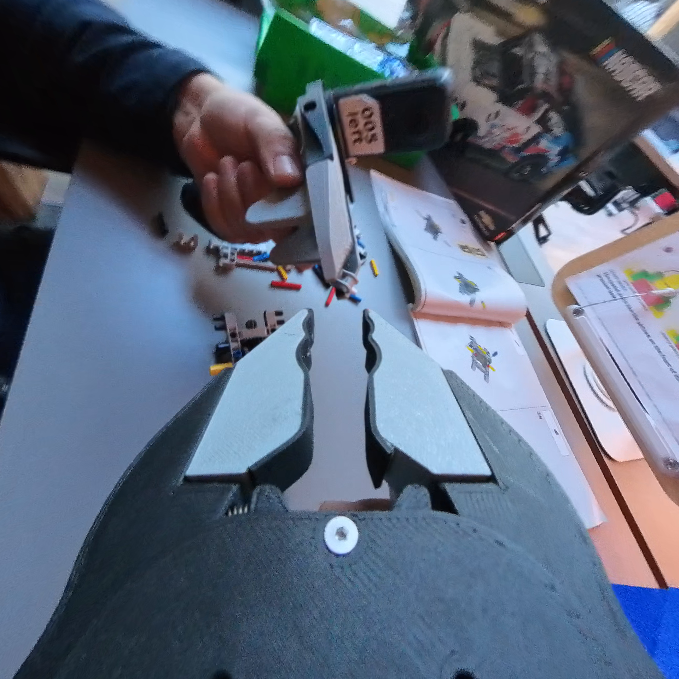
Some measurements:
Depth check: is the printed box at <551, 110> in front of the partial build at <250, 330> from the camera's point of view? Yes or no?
No.
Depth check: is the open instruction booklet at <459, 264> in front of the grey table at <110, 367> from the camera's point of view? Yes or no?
No.
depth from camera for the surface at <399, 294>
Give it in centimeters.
Roughly 35.9 cm.
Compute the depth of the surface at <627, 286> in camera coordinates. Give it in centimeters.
Roughly 36.2 cm.
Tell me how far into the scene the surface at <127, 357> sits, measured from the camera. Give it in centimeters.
Roughly 20.6 cm.
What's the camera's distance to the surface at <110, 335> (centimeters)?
Roughly 20.8 cm.
